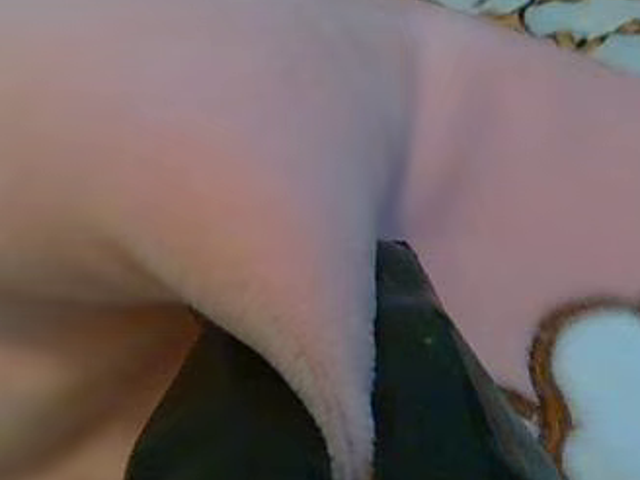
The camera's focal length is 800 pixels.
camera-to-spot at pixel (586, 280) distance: 13 centimetres
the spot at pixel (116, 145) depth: 8 centimetres
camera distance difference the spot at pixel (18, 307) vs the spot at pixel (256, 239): 3 centimetres
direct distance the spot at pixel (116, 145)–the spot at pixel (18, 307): 3 centimetres
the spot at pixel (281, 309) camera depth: 6 centimetres
